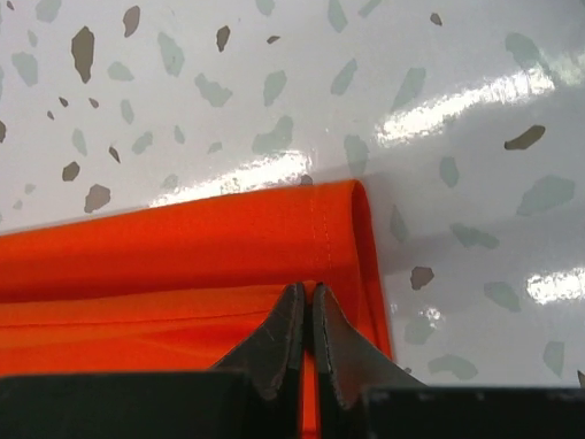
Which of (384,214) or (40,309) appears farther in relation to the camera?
(40,309)

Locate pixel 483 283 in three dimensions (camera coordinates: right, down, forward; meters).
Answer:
(0.075, 0.025, 0.173)

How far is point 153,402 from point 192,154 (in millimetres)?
189

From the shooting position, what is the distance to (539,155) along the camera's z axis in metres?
0.159

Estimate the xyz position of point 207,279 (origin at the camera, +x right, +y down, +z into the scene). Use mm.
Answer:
(-38, 28, 206)

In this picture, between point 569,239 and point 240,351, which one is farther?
point 569,239

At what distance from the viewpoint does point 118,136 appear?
0.744 feet

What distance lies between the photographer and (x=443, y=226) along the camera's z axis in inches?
6.91

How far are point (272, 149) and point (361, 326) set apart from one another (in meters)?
0.084

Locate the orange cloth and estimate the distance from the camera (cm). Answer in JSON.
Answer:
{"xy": [144, 270], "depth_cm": 21.9}

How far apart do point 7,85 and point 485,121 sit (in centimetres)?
24.0

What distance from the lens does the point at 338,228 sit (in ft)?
0.594

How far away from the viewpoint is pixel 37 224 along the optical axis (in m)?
0.258

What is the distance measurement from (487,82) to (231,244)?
0.121m

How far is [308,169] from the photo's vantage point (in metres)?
0.193

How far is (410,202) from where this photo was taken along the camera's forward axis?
0.586 ft

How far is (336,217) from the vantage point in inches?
7.15

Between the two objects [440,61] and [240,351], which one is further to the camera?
[440,61]
